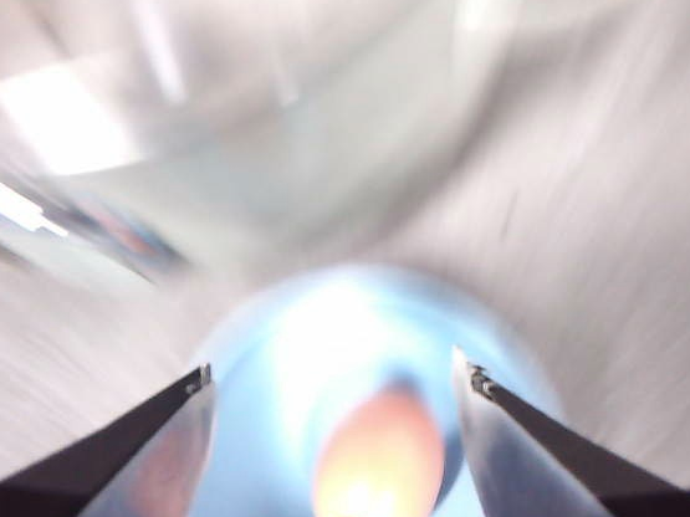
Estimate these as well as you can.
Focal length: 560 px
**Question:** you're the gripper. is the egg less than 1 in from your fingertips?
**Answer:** nope

